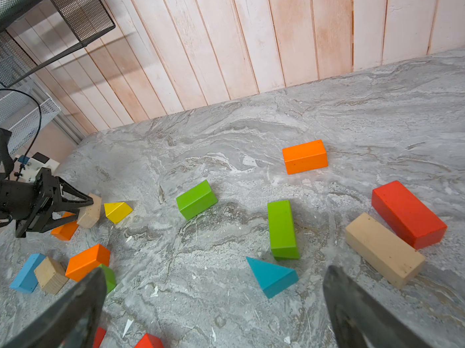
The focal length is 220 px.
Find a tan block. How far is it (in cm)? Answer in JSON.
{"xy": [395, 260], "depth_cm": 20.5}
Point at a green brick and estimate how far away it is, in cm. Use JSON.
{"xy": [197, 199], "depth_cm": 36.2}
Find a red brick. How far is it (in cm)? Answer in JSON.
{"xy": [415, 224], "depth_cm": 21.7}
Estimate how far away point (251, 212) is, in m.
0.340
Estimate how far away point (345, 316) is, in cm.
8.2
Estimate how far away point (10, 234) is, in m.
0.603
